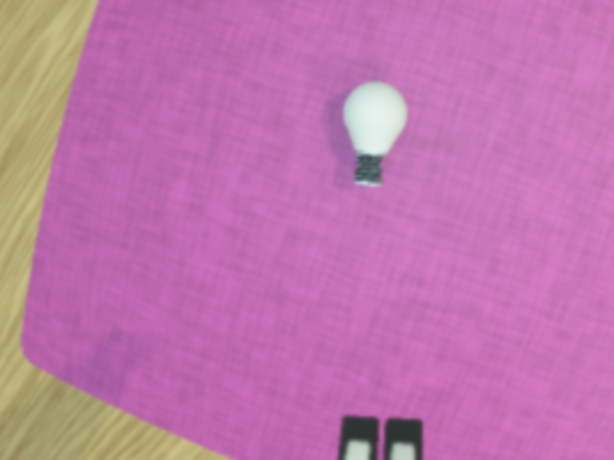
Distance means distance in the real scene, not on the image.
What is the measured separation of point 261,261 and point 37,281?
13.4cm

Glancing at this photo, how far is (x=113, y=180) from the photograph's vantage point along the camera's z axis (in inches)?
11.76

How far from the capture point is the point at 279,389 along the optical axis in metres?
0.297

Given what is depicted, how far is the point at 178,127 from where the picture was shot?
28.7 cm

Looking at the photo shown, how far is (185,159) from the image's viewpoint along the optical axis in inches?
11.37

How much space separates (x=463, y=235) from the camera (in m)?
0.267

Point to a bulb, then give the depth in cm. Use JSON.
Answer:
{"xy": [373, 127], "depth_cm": 24.3}

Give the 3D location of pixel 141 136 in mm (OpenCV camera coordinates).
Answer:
(-83, -45, 292)

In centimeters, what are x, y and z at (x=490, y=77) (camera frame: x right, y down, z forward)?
(8.1, -6.8, 25.4)

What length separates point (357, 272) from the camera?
280 millimetres

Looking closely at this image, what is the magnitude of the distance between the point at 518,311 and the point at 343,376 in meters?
0.089

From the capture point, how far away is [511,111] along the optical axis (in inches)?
10.02

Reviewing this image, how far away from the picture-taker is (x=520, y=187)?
259 mm
